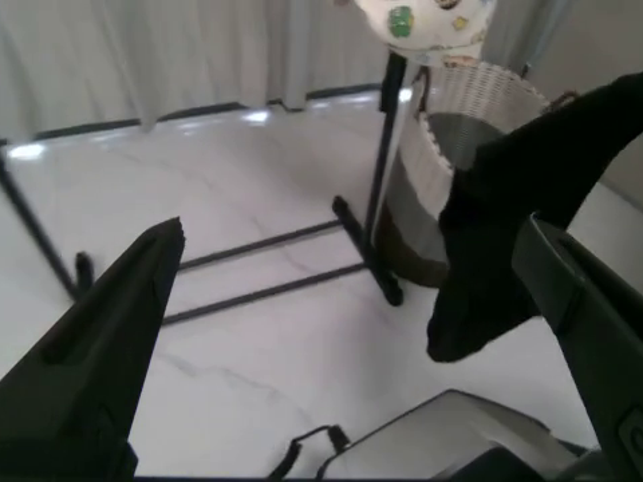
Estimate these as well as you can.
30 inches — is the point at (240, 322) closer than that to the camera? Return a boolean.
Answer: False
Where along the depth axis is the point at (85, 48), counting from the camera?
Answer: 131.5 centimetres or so.
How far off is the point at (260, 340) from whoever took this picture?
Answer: 100.4 centimetres or so.
